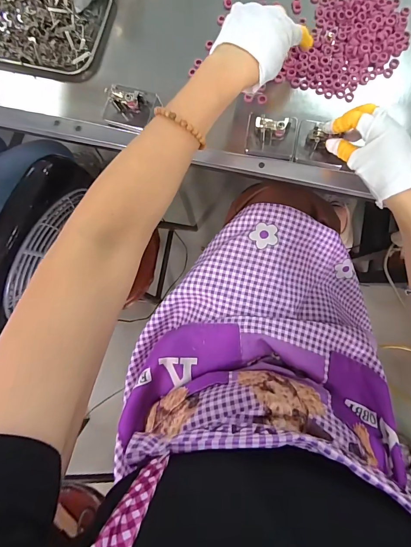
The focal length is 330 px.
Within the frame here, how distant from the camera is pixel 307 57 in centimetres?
39.6

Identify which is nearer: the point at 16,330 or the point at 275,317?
the point at 16,330

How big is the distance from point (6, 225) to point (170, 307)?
0.25 metres

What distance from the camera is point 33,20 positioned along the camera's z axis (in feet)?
1.44

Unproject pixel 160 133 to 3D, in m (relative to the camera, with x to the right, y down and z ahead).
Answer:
(-0.041, -0.130, 0.290)

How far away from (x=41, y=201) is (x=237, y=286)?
31.2 centimetres

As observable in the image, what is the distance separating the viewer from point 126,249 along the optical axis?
0.29 m

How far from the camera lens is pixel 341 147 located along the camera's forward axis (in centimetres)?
34.3

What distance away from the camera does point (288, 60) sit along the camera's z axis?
39.9 cm

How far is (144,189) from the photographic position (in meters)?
0.29

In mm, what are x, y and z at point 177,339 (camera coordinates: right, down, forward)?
(-34, 85, 475)

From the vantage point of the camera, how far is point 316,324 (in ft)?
1.49

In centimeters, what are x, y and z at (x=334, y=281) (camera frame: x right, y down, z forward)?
(21.3, 1.1, 52.2)

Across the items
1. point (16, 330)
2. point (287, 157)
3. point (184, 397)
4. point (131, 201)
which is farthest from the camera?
point (184, 397)

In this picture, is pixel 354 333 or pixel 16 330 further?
pixel 354 333

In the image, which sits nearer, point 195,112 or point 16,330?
point 16,330

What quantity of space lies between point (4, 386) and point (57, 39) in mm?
462

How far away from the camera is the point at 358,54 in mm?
384

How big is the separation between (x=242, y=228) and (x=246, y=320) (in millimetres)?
128

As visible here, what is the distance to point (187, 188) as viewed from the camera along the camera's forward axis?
46.31 inches

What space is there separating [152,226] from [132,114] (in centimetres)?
21.1

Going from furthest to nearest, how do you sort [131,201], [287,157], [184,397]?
[184,397]
[287,157]
[131,201]

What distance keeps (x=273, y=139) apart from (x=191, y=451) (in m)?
0.34
